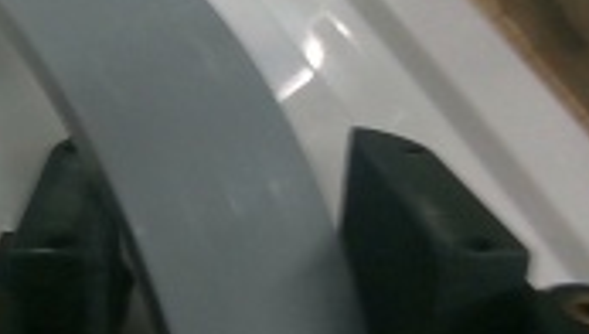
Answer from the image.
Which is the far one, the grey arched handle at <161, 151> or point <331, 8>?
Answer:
point <331, 8>
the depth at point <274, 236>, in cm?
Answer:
roughly 8.5 cm
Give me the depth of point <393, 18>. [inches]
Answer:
roughly 6.0 in
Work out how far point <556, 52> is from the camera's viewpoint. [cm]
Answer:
roughly 16.4 cm
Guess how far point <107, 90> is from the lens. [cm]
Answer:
roughly 8.0 cm
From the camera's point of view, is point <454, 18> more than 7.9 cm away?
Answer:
yes
